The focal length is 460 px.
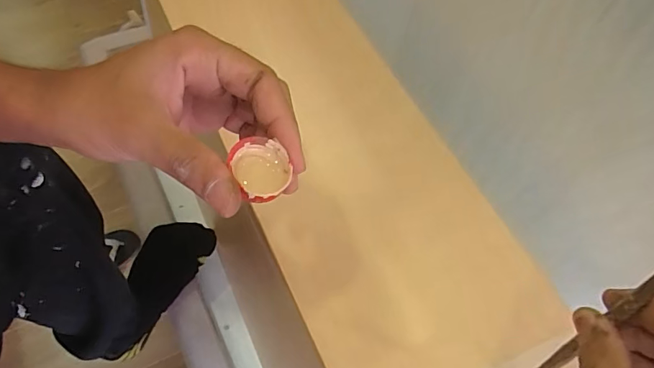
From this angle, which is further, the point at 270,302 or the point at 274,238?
the point at 270,302

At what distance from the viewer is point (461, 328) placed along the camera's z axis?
0.347 m

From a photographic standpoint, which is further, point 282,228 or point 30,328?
point 30,328

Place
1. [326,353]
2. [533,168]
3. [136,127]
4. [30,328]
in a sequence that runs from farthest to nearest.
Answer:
[30,328] → [533,168] → [326,353] → [136,127]

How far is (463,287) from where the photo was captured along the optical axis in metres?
0.363

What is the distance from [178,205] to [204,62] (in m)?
0.610

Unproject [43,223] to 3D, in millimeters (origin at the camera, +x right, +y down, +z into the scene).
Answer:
(-250, 35, 369)

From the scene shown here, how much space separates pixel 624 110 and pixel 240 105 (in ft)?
0.846

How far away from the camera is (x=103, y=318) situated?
1.687 ft

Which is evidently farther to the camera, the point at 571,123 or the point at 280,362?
the point at 280,362

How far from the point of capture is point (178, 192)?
76.5 cm

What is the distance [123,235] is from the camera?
1068mm

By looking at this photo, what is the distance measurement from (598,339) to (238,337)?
21.71 inches

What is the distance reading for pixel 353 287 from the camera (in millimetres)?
351

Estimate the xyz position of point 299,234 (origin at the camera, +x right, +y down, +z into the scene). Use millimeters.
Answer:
(-23, 39, 358)

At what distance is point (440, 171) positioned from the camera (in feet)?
1.355

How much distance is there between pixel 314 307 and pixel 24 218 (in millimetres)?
251

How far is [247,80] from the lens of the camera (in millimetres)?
210

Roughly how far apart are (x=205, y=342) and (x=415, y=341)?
0.422 m

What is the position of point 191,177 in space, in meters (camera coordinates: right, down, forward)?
(-0.060, -0.003, 0.192)

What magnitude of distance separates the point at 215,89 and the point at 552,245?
1.060 ft

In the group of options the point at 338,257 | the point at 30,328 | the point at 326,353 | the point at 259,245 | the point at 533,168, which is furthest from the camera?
the point at 30,328

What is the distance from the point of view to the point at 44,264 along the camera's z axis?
1.281ft
